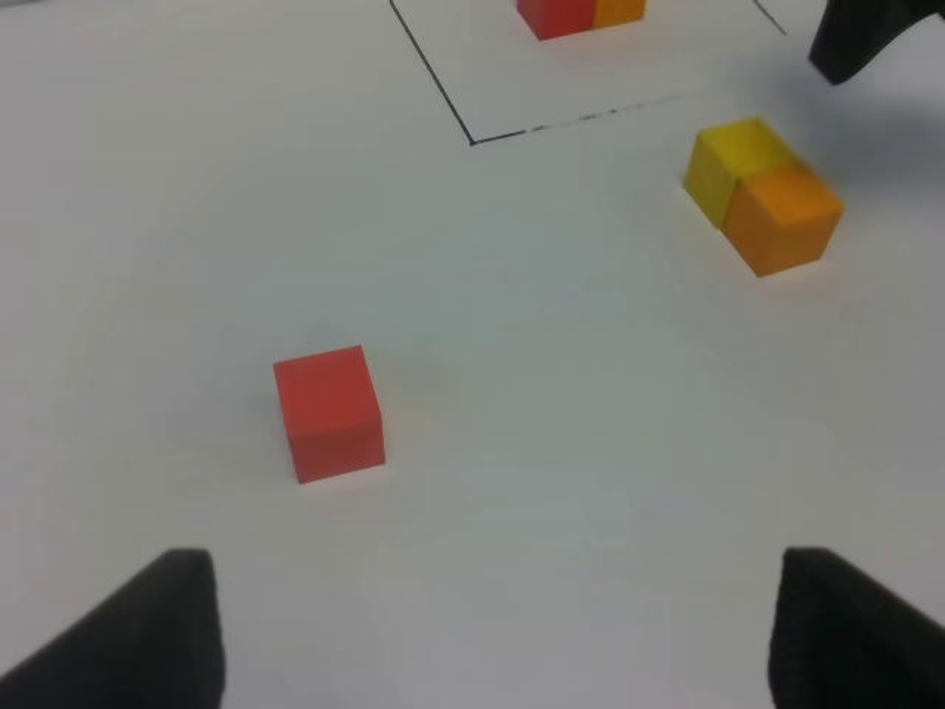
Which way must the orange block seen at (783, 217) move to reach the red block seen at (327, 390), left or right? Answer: Left
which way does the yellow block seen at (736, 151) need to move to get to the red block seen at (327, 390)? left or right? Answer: Left
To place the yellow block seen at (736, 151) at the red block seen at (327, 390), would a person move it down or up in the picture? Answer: Down
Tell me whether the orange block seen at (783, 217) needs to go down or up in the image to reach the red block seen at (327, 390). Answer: Down
